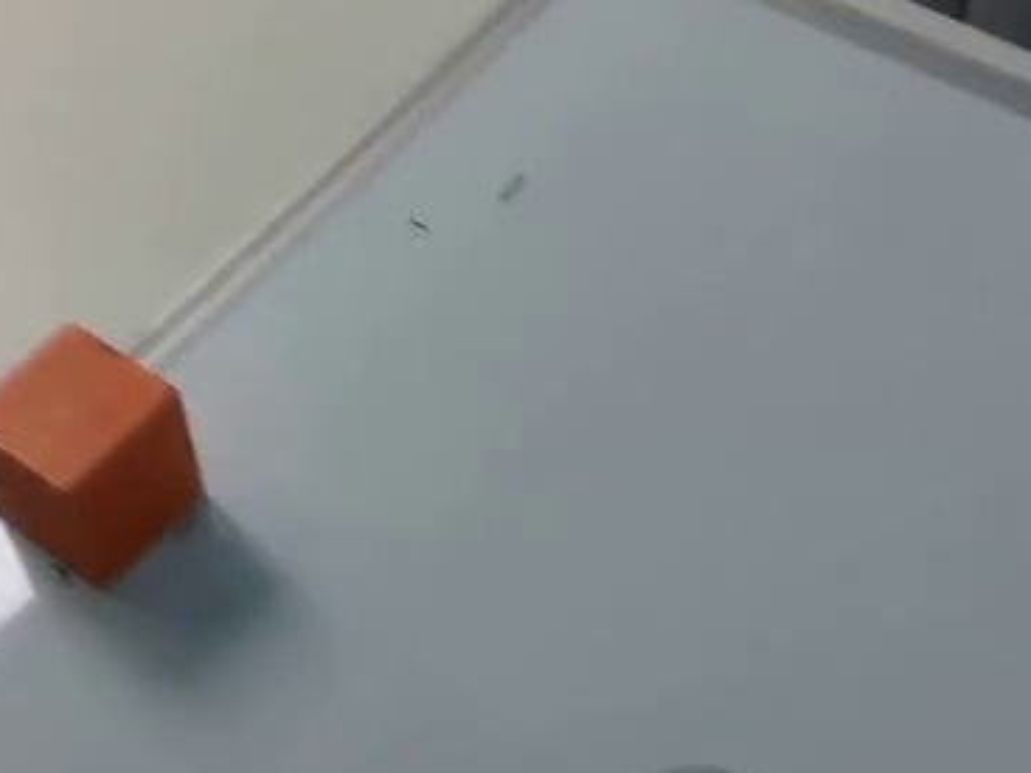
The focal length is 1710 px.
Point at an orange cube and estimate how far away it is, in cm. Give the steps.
Position in the image: (82, 439)
Edge pixels: (9, 374), (163, 529)
Span in the image = sqrt((163 - 9)^2 + (529 - 374)^2) = 218 px
True span ≈ 6.9 cm
Distance from the camera = focal length * true span / span in the image = 1710 * 6.9 / 218 = 54.1 cm
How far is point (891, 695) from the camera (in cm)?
50.0
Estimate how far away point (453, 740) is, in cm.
50.4
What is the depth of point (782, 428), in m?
0.558
